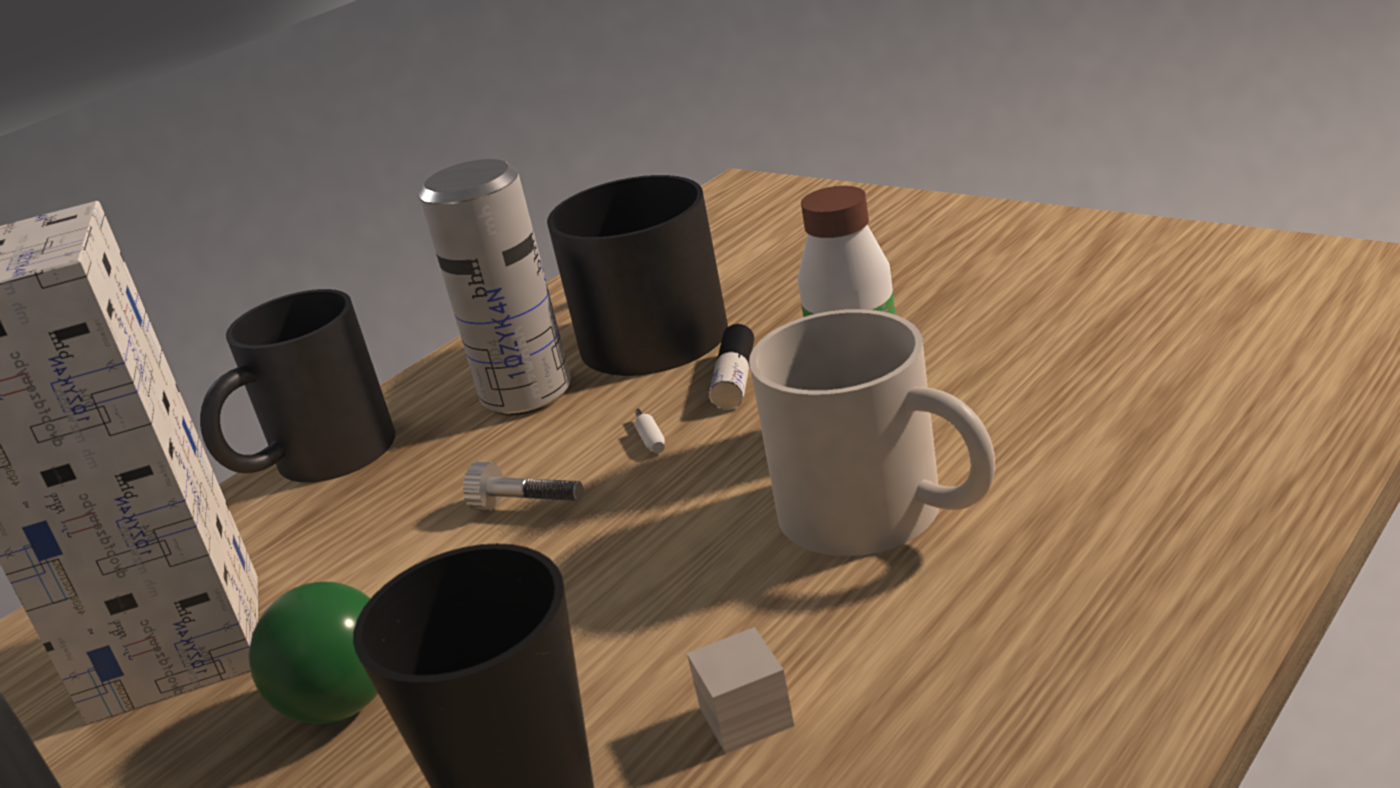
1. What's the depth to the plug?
About 27.2 inches.
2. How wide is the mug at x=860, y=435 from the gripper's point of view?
About 3.6 inches.
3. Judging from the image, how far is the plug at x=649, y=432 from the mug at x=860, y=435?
About 6.4 inches.
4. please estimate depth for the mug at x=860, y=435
About 22.0 inches.
